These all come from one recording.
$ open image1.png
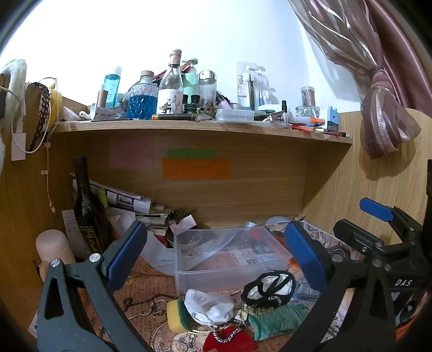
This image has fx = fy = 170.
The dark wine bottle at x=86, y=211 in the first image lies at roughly 9 inches from the camera.
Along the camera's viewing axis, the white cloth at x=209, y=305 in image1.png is 8 inches out.
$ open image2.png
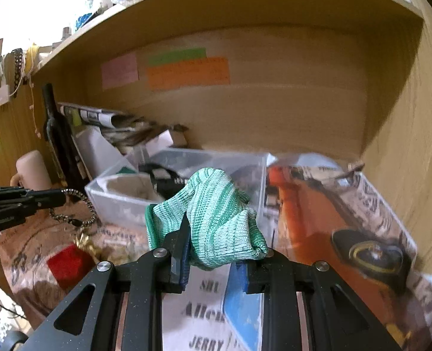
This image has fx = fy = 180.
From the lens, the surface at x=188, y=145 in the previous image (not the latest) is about 19 inches away.
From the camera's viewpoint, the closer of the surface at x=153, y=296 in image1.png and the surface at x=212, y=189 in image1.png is the surface at x=153, y=296 in image1.png.
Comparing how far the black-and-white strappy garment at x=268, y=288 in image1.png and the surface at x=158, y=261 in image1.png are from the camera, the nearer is the black-and-white strappy garment at x=268, y=288 in image1.png.
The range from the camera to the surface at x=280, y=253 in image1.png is 14 inches.
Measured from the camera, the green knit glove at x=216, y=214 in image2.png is 4 inches away.
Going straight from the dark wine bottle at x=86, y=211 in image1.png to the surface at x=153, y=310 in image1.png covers 9 inches.
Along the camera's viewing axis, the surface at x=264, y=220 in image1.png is 23 inches out.
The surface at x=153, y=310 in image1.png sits 9 inches from the camera.
